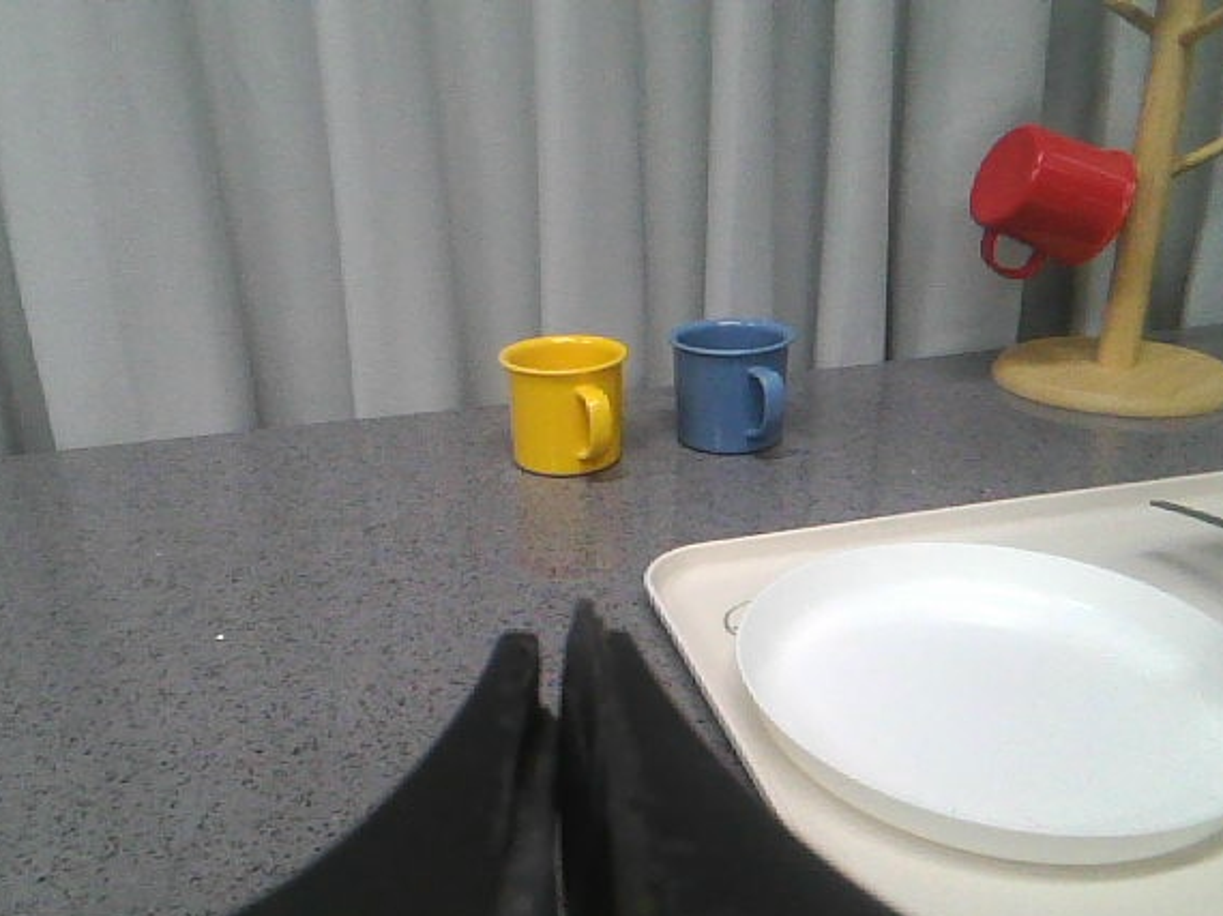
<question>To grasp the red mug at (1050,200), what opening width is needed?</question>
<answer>Around 100 millimeters.</answer>
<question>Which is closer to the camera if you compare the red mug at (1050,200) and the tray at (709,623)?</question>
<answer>The tray.</answer>
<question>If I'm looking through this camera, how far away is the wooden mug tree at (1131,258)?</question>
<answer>Around 712 millimeters.</answer>
